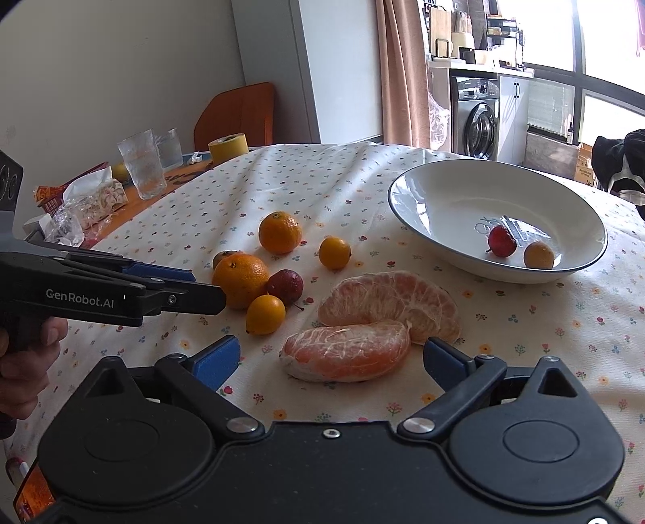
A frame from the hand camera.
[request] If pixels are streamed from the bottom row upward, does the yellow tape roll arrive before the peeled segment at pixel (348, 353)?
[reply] no
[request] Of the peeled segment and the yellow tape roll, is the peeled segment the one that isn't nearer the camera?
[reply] no
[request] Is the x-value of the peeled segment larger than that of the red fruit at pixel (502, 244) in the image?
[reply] no
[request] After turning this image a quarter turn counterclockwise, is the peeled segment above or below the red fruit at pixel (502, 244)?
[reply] below
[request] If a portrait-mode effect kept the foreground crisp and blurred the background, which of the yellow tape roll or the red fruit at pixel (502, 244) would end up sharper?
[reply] the red fruit
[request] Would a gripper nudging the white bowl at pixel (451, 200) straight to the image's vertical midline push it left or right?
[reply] left
